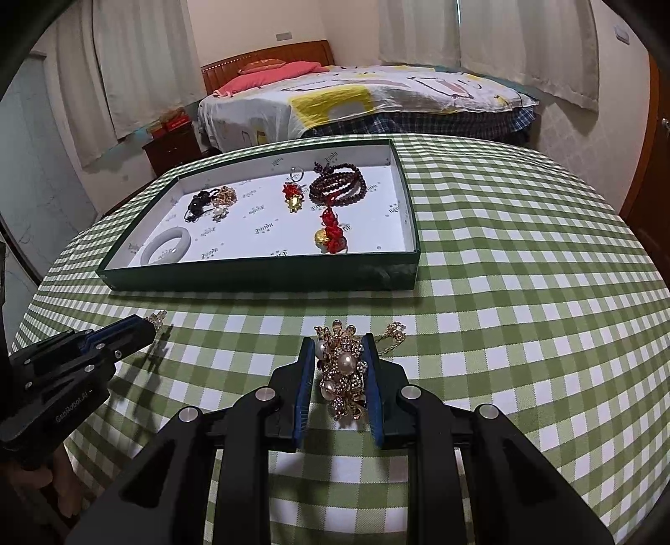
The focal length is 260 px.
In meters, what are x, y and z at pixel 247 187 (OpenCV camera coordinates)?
(-0.121, -0.124, 0.311)

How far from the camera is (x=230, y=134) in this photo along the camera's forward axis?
990mm

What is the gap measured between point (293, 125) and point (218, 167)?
9.77 inches

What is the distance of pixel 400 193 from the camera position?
0.222 m

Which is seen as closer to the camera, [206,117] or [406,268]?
[406,268]

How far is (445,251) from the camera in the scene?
0.192m

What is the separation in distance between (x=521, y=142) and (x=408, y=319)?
1.594m

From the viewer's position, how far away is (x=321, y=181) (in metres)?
0.277

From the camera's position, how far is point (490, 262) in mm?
177

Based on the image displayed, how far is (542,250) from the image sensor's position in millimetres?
178

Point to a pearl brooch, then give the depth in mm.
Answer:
[344, 373], 107 mm

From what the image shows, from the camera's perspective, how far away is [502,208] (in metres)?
0.222

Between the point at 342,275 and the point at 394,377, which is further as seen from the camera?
the point at 342,275

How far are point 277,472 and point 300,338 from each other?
83 mm

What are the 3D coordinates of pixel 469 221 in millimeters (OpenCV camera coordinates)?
(121, -55, 213)

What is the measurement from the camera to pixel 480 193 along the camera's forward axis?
245mm

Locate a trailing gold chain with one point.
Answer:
(394,331)

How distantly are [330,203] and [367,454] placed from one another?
8.56 inches

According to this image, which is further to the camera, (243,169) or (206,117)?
(206,117)
